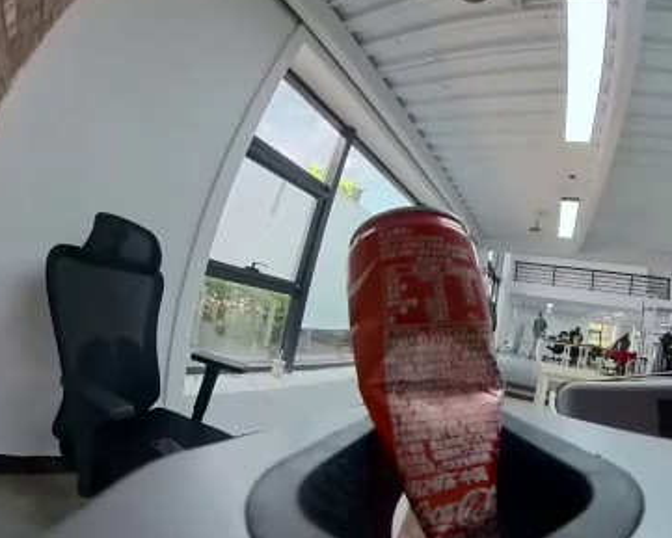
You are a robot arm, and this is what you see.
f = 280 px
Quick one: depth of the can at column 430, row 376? 0.07 meters
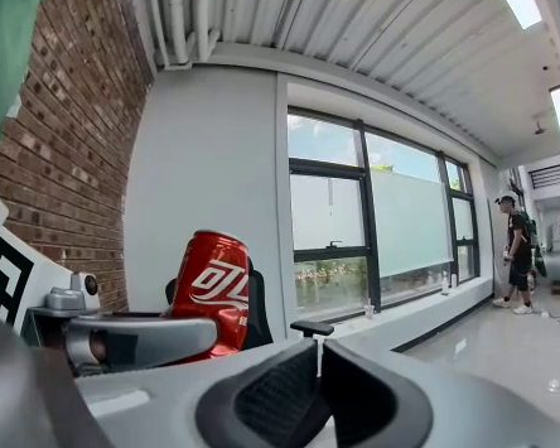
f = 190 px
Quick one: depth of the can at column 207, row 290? 0.14 meters
